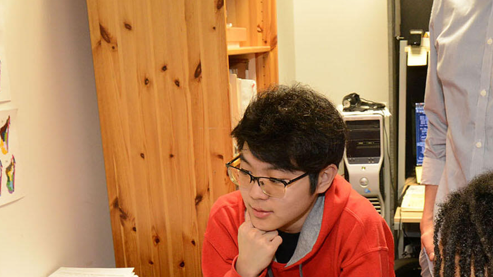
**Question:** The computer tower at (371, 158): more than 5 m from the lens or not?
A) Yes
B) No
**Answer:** B

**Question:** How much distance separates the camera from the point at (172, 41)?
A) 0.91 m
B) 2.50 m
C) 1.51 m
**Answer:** C

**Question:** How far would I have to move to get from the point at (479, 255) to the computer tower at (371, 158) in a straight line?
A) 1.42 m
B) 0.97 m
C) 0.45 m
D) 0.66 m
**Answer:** A

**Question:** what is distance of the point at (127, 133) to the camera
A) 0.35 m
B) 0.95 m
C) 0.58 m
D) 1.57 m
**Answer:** D

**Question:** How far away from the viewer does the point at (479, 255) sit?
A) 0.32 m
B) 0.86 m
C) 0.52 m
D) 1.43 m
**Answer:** B

